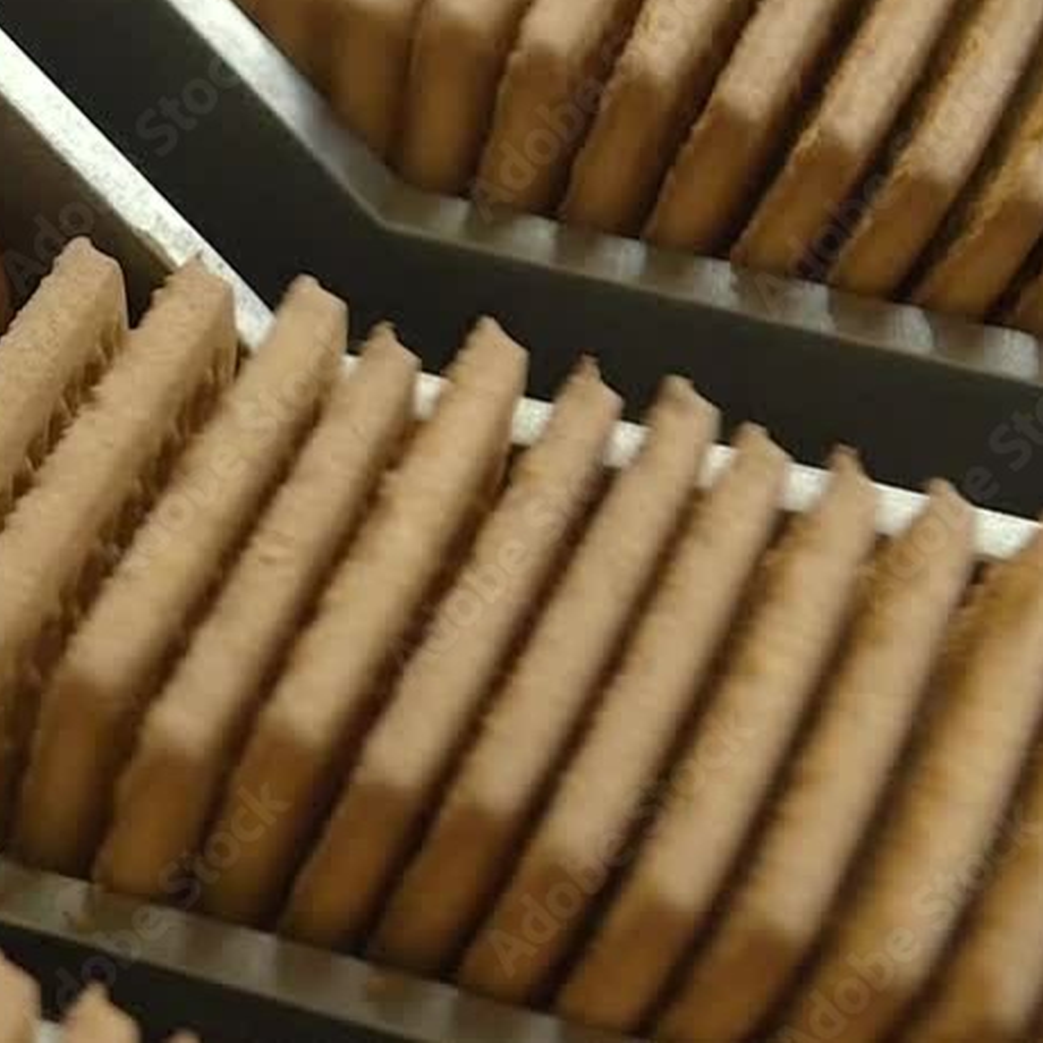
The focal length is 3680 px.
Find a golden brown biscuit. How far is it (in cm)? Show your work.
Location: (368, 624)
Endpoints: (223, 914), (509, 338)
Apparent size = √((509 − 223)² + (914 − 338)²) = 643 px
Actual size ≈ 5.6 cm
Distance from the camera = focal length × actual size ÷ apparent size = 3680 × 5.6 ÷ 643 = 32.0 cm
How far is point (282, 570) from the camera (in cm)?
32.2
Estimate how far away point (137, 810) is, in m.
0.319
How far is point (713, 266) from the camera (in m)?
0.372
